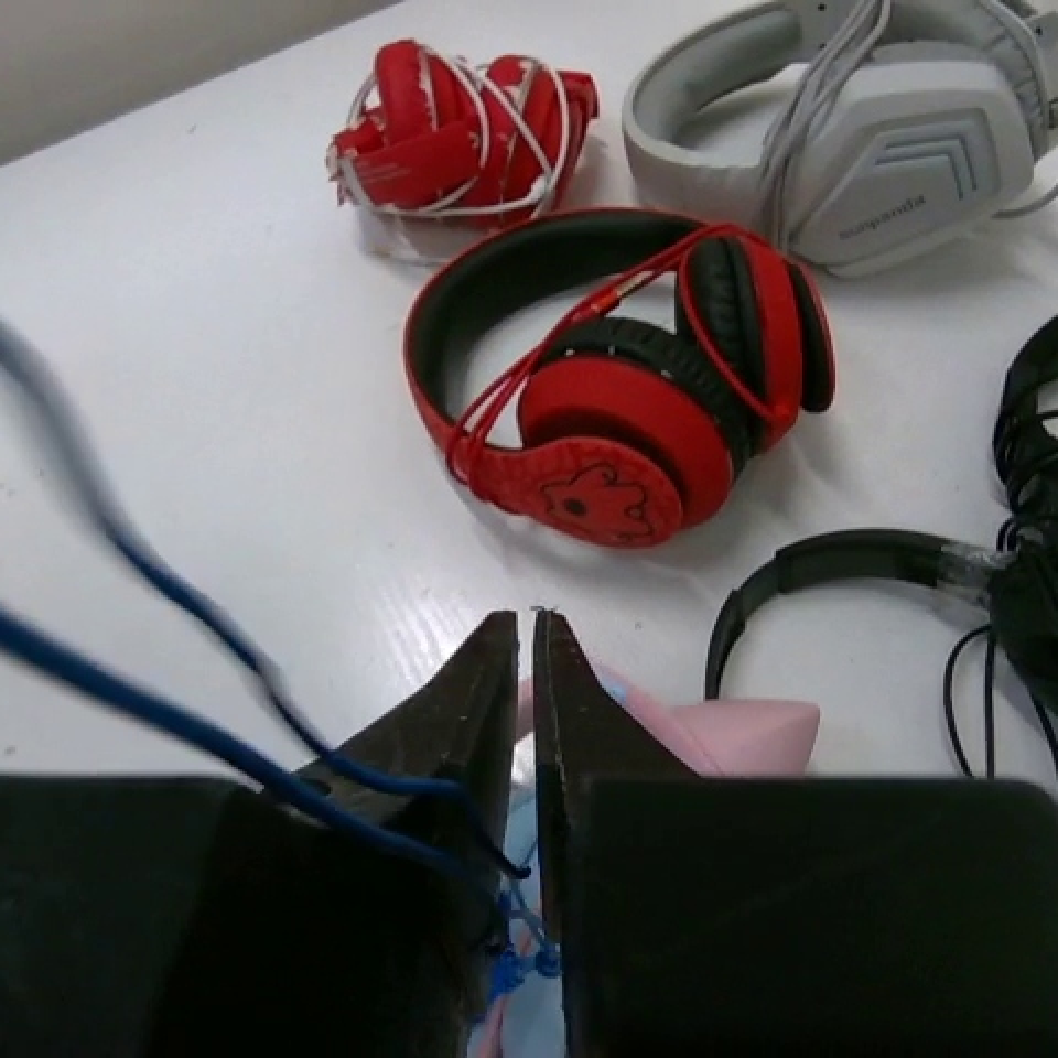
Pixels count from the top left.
Before I do anything, I need to know how wide the headphones at pixel (642, 419) is. Use mm.
Answer: 142
Say the depth of the headphones at pixel (642, 419). Use mm.
Answer: 293
